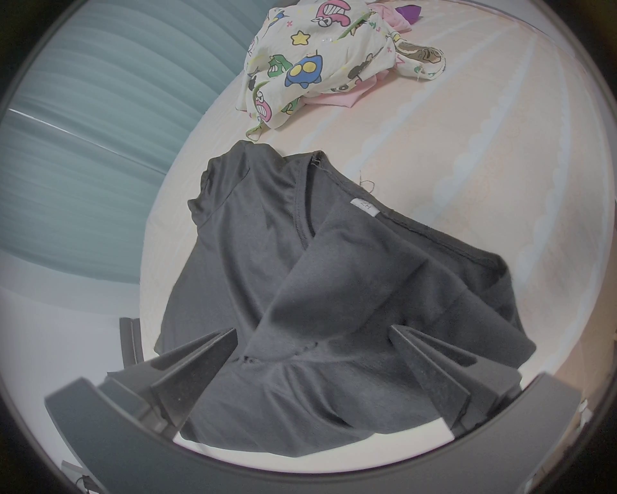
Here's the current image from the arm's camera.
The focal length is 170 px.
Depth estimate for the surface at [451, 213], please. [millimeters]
93 millimeters
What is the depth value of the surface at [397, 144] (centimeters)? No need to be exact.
12 centimeters
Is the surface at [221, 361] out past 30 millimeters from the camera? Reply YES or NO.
YES
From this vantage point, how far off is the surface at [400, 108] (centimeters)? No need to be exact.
13 centimeters
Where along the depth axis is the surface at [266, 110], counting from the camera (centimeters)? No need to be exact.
17 centimeters
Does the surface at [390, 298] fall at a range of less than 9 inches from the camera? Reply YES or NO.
YES
